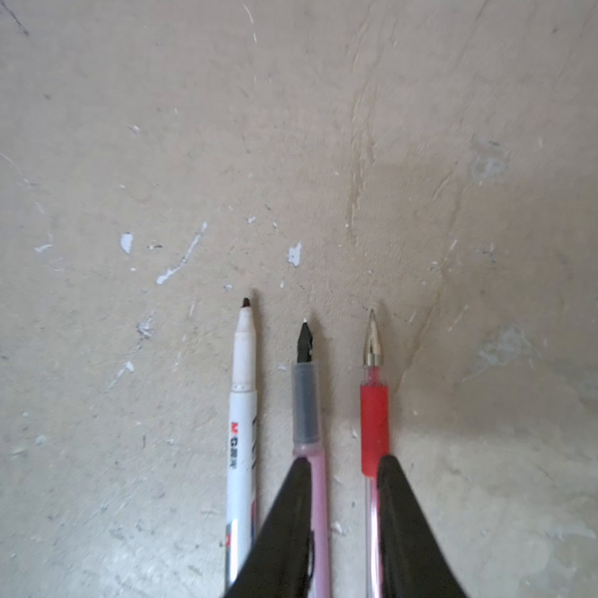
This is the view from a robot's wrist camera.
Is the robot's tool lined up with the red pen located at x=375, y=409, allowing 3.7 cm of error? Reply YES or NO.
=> YES
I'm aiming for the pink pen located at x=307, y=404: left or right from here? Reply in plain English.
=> To reach the pink pen located at x=307, y=404, the hand has to go left.
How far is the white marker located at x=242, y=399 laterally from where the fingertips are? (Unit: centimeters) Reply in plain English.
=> The left-right offset of the white marker located at x=242, y=399 with respect to the end effector is 3.6 cm to the left.
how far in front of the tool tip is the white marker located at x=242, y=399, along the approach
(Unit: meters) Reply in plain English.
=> Along the gripper's pointing direction, the white marker located at x=242, y=399 lies ahead of the fingertips by 0.038 m.
